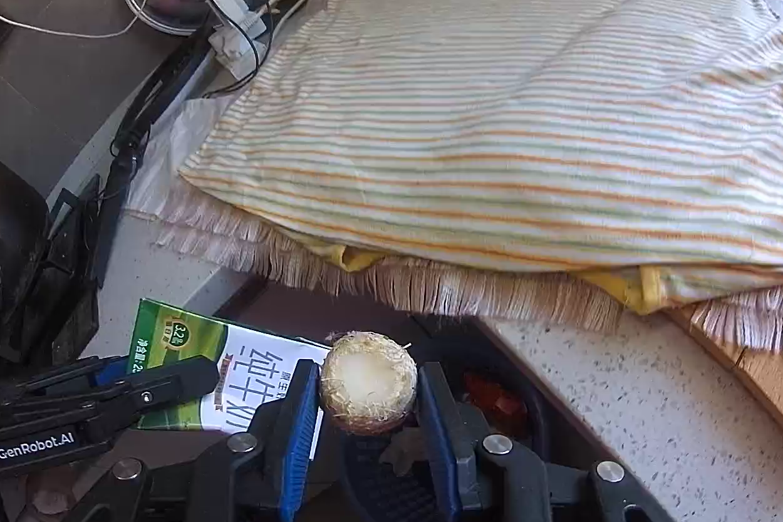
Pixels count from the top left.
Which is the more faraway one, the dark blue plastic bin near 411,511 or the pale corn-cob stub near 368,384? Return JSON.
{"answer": "dark blue plastic bin"}
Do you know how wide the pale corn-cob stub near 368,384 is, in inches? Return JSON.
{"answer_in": 1.1}
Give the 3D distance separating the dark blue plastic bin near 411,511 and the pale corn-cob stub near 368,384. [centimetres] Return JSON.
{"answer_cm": 43.5}
